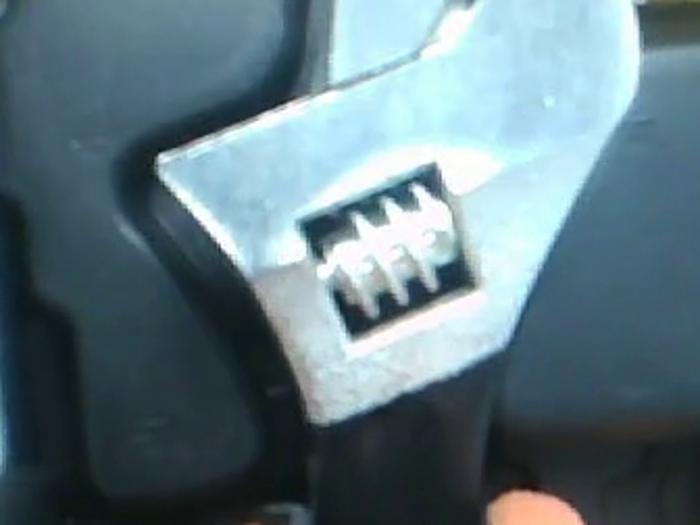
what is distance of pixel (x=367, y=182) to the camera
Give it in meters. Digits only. 0.094
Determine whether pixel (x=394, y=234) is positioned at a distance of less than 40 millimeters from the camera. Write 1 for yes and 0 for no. 0
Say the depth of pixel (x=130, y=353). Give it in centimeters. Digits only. 10.0
